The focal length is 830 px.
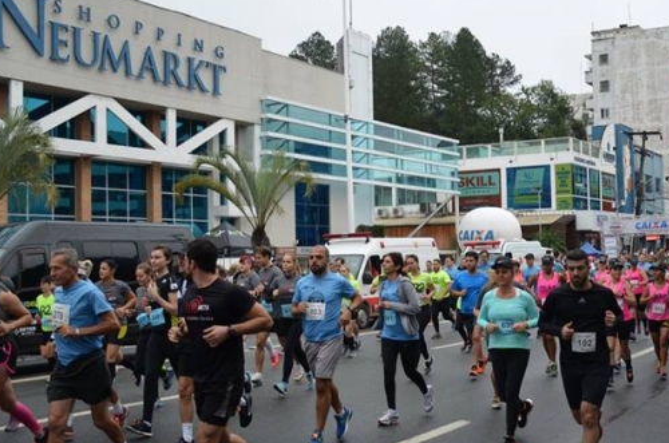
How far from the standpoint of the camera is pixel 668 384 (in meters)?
11.6

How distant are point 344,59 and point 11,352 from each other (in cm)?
3617

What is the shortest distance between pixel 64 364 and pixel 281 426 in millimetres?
3032

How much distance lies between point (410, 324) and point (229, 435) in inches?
135

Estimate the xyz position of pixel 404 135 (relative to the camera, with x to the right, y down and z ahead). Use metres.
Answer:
(3.93, -4.78, 46.06)

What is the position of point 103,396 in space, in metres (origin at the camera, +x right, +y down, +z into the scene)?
(-1.76, 1.34, 6.41)

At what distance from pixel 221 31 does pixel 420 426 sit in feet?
97.7

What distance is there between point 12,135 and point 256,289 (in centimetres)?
1212

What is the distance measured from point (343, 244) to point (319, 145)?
19.2 meters

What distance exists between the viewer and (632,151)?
68.2 metres

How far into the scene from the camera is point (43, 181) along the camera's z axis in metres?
23.6

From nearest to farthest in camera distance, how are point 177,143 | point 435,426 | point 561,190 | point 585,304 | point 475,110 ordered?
point 585,304 → point 435,426 → point 177,143 → point 561,190 → point 475,110

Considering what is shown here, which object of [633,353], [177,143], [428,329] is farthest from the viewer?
[177,143]

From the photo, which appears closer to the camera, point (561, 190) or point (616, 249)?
point (616, 249)

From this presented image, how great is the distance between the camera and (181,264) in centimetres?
912

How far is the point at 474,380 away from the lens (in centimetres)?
1188

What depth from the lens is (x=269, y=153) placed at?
120 ft

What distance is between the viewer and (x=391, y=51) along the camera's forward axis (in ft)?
258

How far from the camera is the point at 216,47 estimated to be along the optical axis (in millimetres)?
35765

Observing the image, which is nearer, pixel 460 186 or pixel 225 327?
pixel 225 327

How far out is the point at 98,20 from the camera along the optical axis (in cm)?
3099

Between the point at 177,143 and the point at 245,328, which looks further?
the point at 177,143

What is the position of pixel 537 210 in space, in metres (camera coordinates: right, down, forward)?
(13.89, -0.74, 56.21)
